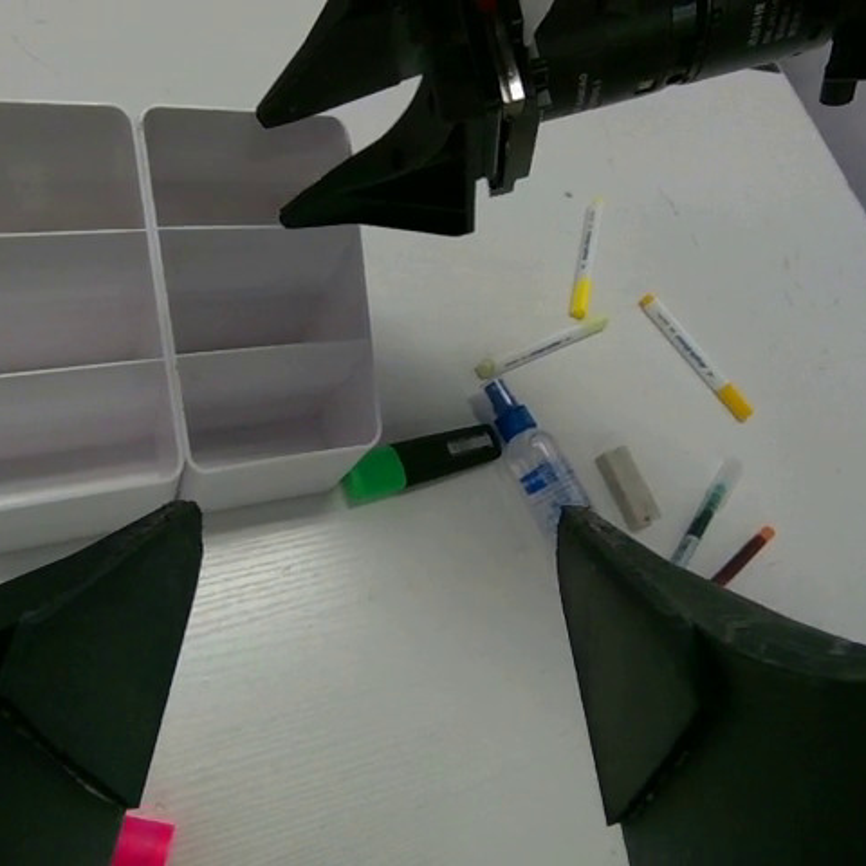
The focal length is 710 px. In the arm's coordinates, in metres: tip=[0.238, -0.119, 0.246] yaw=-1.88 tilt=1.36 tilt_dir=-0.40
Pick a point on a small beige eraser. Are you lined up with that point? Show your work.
Small beige eraser: pixel (628, 488)
Spot straight below the gripper: (210, 669)
Gap right in the picture: about 0.256 m
Gap up in the picture: about 0.127 m
Picture right, in the arm's axes = (cos(yaw), sin(yaw)) = (cos(-1.88), sin(-1.88)) = (-0.304, -0.953)
Picture up, in the arm's axes = (-sin(yaw), cos(yaw)) = (0.953, -0.304)
Move = gap right * picture right + gap up * picture up = 0.256 * (-0.304, -0.953) + 0.127 * (0.953, -0.304) = (0.043, -0.283) m
Goal = tip + move = (0.238, -0.119) + (0.043, -0.283) = (0.281, -0.402) m
Length of the move = sqrt(0.043^2 + (-0.283)^2) = 0.286 m
Lined up (within 0.02 m)? 0.286 >= 0.02, so no
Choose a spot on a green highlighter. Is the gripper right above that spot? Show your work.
Green highlighter: pixel (397, 468)
Spot straight below the gripper: (210, 669)
Gap right in the picture: about 0.090 m
Gap up in the picture: about 0.114 m
Picture right, in the arm's axes = (cos(yaw), sin(yaw)) = (cos(-1.88), sin(-1.88)) = (-0.304, -0.953)
Picture up, in the arm's axes = (-sin(yaw), cos(yaw)) = (0.953, -0.304)
Move = gap right * picture right + gap up * picture up = 0.090 * (-0.304, -0.953) + 0.114 * (0.953, -0.304) = (0.081, -0.120) m
Goal = tip + move = (0.238, -0.119) + (0.081, -0.120) = (0.319, -0.239) m
Length of the move = sqrt(0.081^2 + (-0.120)^2) = 0.145 m
Lined up (within 0.02 m)? 0.145 >= 0.02, so no
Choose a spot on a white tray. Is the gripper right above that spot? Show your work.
White tray: pixel (123, 334)
Spot straight below the gripper: (210, 669)
Gap right in the picture: about -0.068 m
Gap up in the picture: about 0.158 m
Picture right, in the arm's axes = (cos(yaw), sin(yaw)) = (cos(-1.88), sin(-1.88)) = (-0.304, -0.953)
Picture up, in the arm's axes = (-sin(yaw), cos(yaw)) = (0.953, -0.304)
Move = gap right * picture right + gap up * picture up = -0.068 * (-0.304, -0.953) + 0.158 * (0.953, -0.304) = (0.171, 0.017) m
Goal = tip + move = (0.238, -0.119) + (0.171, 0.017) = (0.409, -0.102) m
Length of the move = sqrt(0.171^2 + 0.017^2) = 0.172 m
Lined up (within 0.02 m)? 0.172 >= 0.02, so no
